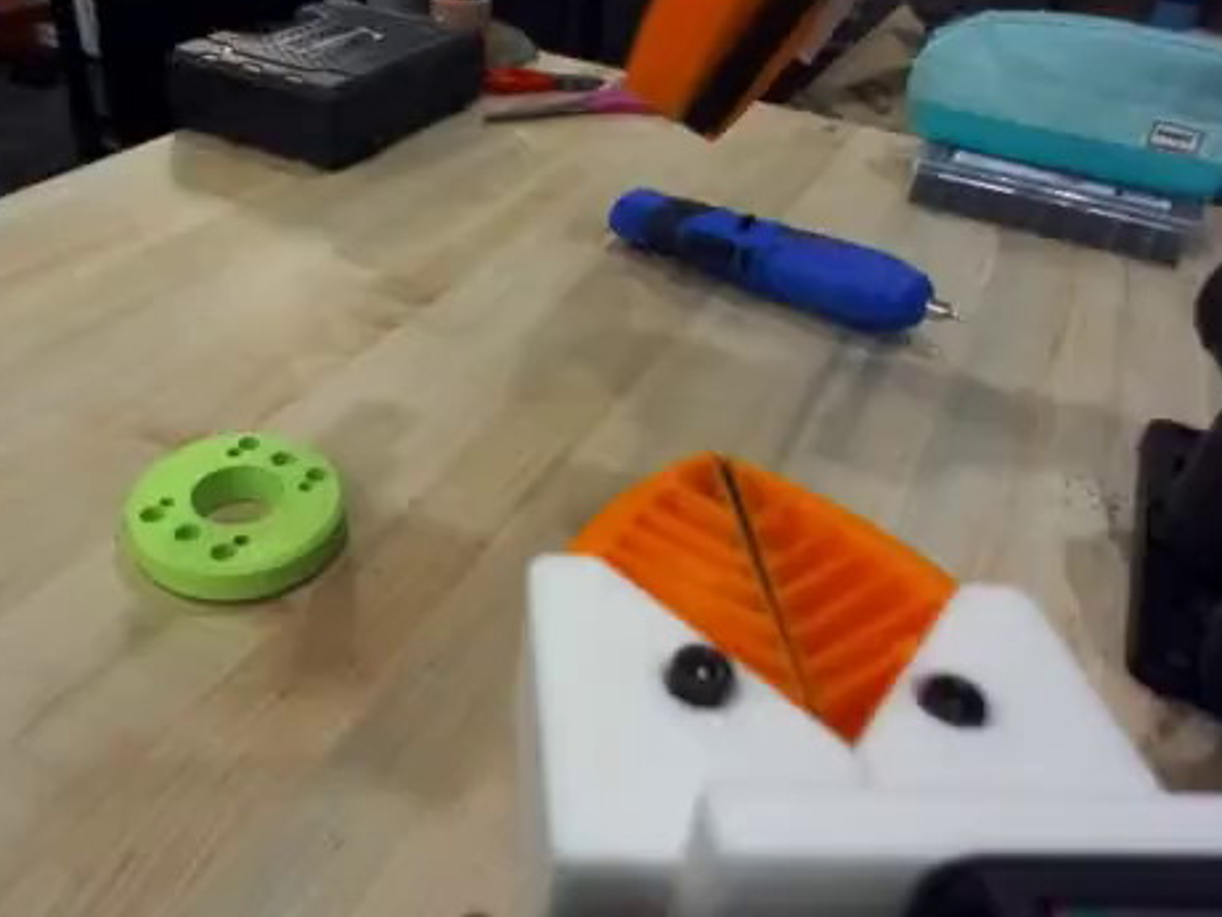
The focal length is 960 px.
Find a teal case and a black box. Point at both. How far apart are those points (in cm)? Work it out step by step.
Teal case: pixel (1090, 96), depth ≈ 69.5 cm
Black box: pixel (319, 70), depth ≈ 73.0 cm
Offset in the image plane ≈ 56.3 cm
Depth offset = 73.0 - 69.5 = 3.5 cm
Distance = √(offset in the image plane² + depth offset²) = √(56.3² + 3.5²) = 56.4 cm
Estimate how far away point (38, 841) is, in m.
0.301
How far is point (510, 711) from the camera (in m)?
0.350
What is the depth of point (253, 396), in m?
0.496
